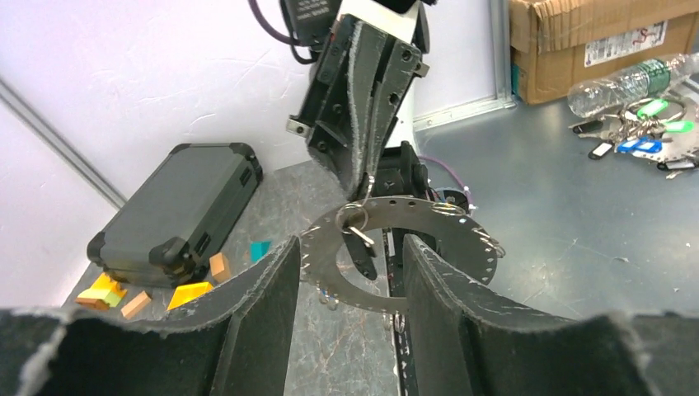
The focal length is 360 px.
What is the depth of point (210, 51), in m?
0.718
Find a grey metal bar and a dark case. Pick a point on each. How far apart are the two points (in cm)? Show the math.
Grey metal bar: at (44, 131), depth: about 81.2 cm
Dark case: at (153, 247), depth: about 61.8 cm
Difference across the image: about 43.4 cm
Depth difference = 81.2 - 61.8 = 19.4 cm
Total distance = sqrt(difference across the image^2 + depth difference^2) = sqrt(43.4^2 + 19.4^2) = 47.5 cm
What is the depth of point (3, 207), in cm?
71.4
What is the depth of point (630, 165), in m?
0.547
